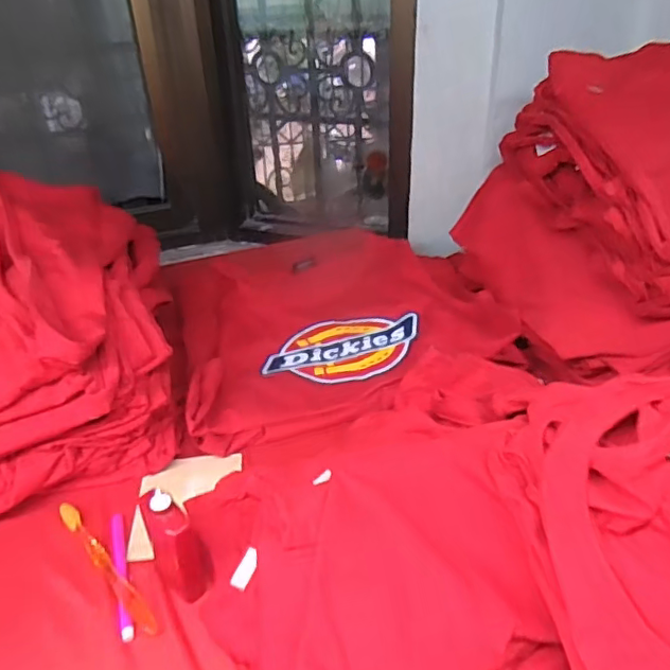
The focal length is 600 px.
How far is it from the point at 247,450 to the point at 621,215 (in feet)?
1.58

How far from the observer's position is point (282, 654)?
443mm

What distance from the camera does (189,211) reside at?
132.6 cm

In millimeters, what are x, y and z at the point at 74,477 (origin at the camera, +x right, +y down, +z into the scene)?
(-273, 150, 630)

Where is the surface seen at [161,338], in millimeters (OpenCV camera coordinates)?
(-184, 4, 638)

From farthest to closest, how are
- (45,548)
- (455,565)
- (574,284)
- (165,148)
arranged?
(165,148) → (574,284) → (45,548) → (455,565)

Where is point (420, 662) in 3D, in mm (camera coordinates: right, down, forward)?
(61, 233, 427)

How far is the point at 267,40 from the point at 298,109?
0.517 feet

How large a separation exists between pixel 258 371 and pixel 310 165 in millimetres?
807

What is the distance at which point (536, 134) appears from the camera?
2.604ft

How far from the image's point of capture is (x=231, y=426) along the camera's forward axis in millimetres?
691

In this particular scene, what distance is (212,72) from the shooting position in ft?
3.89

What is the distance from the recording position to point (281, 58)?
1.34m

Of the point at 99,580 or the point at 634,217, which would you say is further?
the point at 634,217

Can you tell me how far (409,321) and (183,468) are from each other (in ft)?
1.23

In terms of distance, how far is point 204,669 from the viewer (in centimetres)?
48.8

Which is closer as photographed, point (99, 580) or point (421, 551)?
point (421, 551)

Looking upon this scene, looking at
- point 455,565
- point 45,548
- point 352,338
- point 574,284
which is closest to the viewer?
point 455,565

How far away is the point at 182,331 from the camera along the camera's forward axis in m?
0.82

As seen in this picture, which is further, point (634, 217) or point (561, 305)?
point (561, 305)

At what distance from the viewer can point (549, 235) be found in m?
0.76

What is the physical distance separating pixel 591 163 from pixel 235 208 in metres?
0.83

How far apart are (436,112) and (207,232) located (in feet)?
1.92
